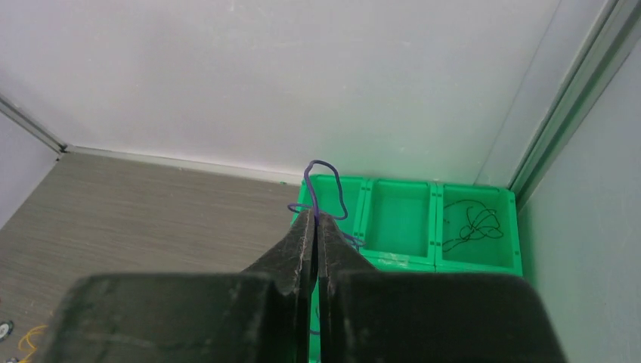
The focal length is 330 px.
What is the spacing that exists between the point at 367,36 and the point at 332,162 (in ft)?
0.964

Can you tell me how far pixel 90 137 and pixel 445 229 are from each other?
91.9 centimetres

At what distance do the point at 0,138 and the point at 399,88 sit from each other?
3.342 ft

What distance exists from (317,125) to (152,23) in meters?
0.301

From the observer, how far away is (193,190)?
76.7 centimetres

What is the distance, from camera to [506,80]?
412mm

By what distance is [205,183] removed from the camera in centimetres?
77.3

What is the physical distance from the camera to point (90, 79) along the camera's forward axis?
653mm

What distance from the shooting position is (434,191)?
1.849 ft

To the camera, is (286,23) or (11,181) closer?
(286,23)

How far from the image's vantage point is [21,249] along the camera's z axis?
2.496ft

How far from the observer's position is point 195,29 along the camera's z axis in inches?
18.79

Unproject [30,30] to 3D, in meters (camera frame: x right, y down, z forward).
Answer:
(-0.523, -0.273, 0.582)

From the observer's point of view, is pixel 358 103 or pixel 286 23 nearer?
pixel 286 23

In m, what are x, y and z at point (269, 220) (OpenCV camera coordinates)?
(-0.111, 0.079, 0.685)

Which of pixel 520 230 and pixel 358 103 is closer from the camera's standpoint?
pixel 358 103

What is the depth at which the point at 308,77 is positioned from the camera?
496 mm
